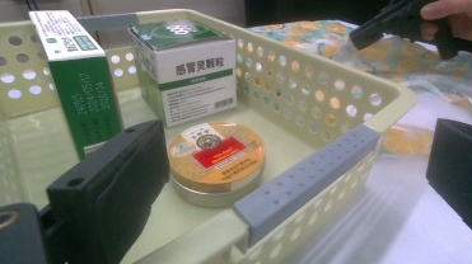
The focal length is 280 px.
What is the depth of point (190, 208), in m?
0.185
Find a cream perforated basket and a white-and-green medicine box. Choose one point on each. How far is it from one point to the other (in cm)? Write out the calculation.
Cream perforated basket: pixel (313, 103), depth ~ 23.3 cm
White-and-green medicine box: pixel (185, 51), depth ~ 23.5 cm
Difference in the image plane ~ 11.8 cm
Depth difference = 23.5 - 23.3 = 0.2 cm
Distance = sqrt(difference in the image plane**2 + depth difference**2) = sqrt(11.8**2 + 0.2**2) = 11.8 cm
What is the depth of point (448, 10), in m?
0.331
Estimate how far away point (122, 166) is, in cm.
6.8
